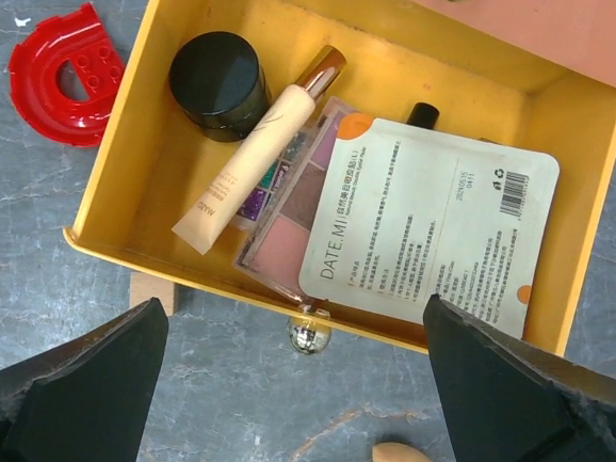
Measured from the fingertips, the yellow drawer at column 509, row 98 is two hundred seventeen millimetres away.
From the end effector fingertips to the cream tube at column 203, row 223 it is ninety-eight millimetres.
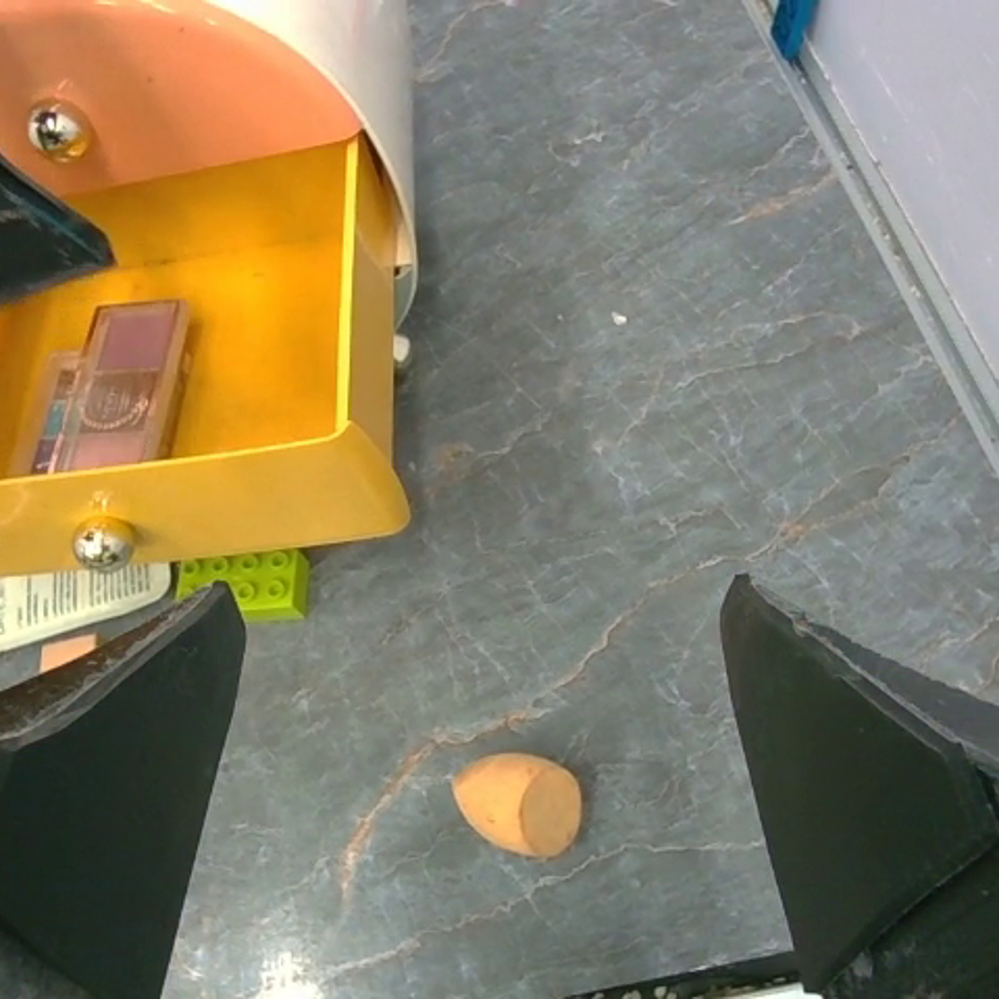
Measured from the fingertips, the yellow drawer at column 257, row 238 is three hundred forty millimetres away.
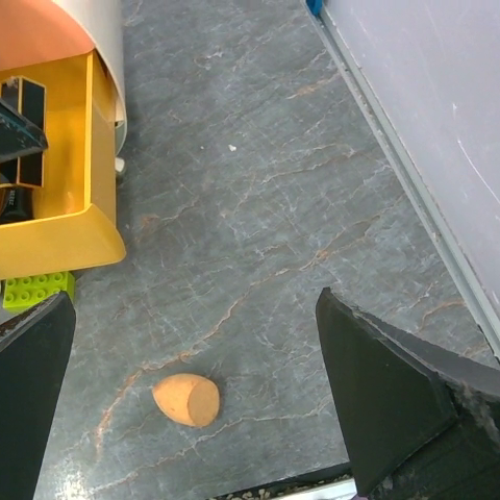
Measured from the fingertips, the yellow plastic drawer at column 76, row 236 is one hundred seventy-seven millimetres away.
